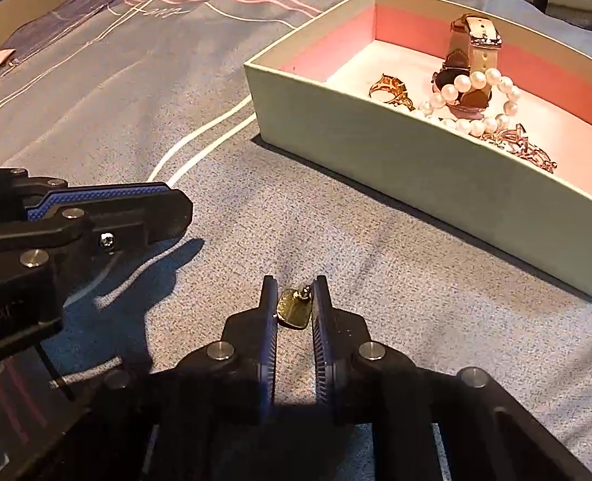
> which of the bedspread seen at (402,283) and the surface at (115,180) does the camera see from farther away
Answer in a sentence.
Of the bedspread seen at (402,283) and the surface at (115,180), the one with the larger depth is the surface at (115,180).
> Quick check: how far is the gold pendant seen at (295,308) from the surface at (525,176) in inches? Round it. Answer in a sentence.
The straight-line distance between the gold pendant seen at (295,308) and the surface at (525,176) is 4 inches.
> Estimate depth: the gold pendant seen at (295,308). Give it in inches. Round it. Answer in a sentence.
The gold pendant seen at (295,308) appears at a camera distance of 5 inches.
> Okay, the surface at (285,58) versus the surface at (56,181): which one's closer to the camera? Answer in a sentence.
Of the surface at (56,181) and the surface at (285,58), the one nearer the lens is the surface at (56,181).
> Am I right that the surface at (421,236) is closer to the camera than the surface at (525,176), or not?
Nope.
